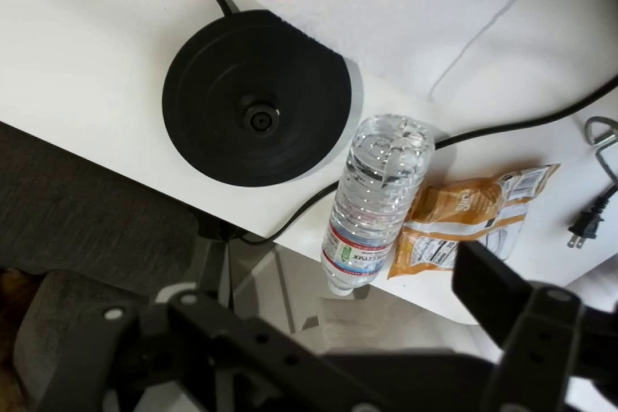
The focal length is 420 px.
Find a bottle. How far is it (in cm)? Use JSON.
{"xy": [391, 150], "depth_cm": 31.2}
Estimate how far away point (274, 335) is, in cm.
9.2
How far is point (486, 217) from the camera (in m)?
0.405
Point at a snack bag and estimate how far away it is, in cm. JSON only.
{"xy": [472, 210], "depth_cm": 39.8}
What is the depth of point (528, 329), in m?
0.094
